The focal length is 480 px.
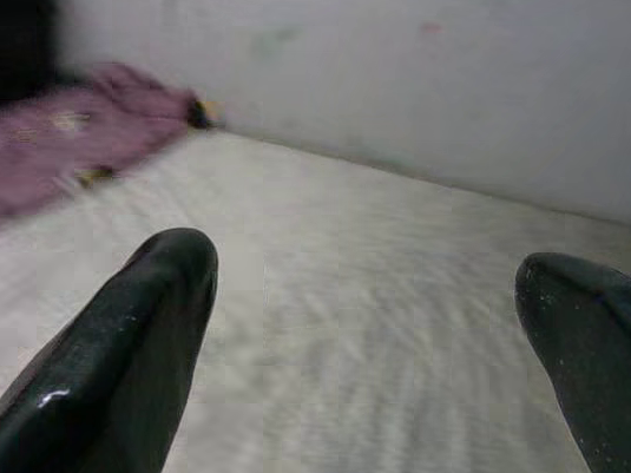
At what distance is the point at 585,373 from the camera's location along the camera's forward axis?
7.5 cm

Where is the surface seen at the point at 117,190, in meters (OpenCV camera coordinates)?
(-0.418, -0.098, 1.033)

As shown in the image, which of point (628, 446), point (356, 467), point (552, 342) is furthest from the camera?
point (356, 467)

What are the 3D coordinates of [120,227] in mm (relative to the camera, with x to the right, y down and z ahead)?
(-360, -18, 907)

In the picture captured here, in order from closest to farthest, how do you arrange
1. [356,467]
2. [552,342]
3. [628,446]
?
[628,446]
[552,342]
[356,467]

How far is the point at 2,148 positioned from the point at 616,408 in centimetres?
126.7

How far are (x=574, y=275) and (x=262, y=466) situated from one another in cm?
50.6

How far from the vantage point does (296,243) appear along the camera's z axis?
93.1 cm

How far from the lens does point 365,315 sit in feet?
2.51

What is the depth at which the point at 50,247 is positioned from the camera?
824mm

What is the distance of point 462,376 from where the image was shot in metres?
0.67

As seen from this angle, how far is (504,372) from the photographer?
0.69 m

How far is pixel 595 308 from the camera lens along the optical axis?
7.3 centimetres

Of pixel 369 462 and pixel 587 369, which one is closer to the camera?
pixel 587 369

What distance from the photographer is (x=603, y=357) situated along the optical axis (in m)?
0.07

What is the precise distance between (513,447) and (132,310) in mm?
622

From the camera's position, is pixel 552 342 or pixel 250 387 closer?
pixel 552 342

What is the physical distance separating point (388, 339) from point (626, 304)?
2.201 ft

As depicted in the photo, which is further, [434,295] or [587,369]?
[434,295]

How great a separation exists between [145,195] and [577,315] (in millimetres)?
1036

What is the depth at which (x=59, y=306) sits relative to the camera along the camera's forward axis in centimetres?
69.8

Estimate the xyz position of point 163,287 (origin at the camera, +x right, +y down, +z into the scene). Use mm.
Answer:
(-24, 8, 77)

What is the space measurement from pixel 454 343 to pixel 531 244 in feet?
1.51
